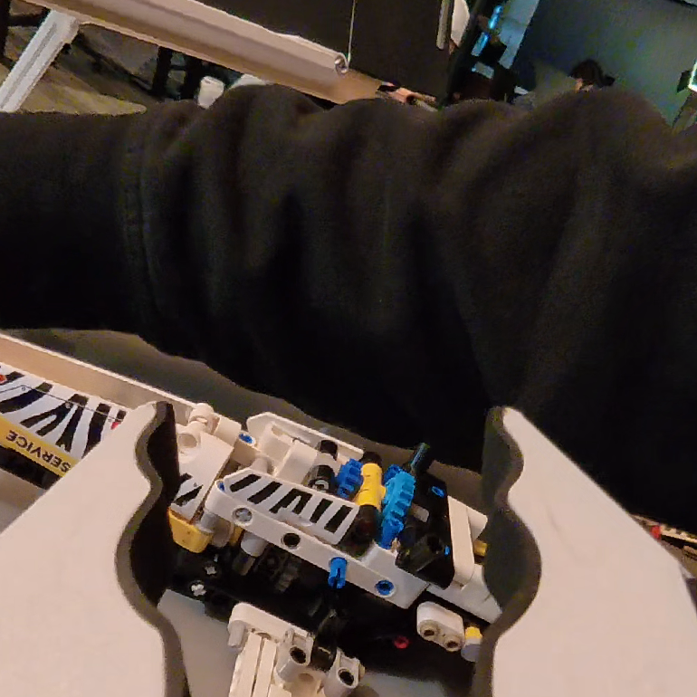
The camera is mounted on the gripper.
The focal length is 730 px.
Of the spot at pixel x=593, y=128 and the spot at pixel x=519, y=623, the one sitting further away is the spot at pixel x=593, y=128.
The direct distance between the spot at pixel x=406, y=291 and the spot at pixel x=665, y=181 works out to 9 centimeters.
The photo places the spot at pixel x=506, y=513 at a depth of 10 centimeters.
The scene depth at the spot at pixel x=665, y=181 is 25 centimeters.
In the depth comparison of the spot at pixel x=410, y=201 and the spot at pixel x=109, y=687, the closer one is the spot at pixel x=109, y=687.
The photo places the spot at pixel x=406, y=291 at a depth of 27 centimeters.
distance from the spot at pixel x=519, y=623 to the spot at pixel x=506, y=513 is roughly 2 centimeters
